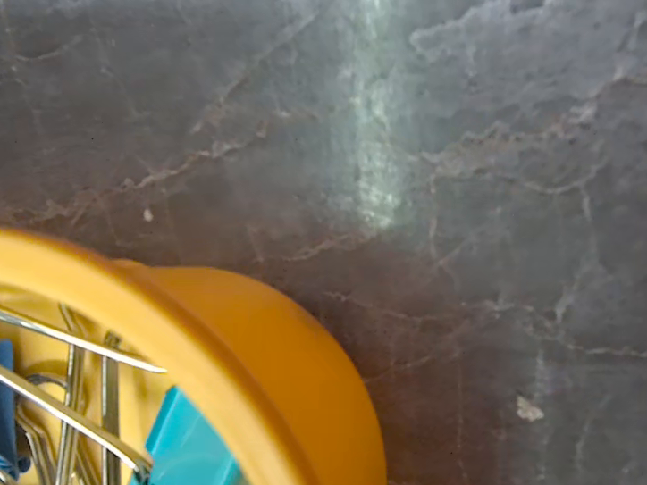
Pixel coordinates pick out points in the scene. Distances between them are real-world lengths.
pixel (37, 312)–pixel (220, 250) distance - 4.9 cm
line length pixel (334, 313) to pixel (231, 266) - 2.7 cm
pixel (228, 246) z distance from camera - 14.2 cm
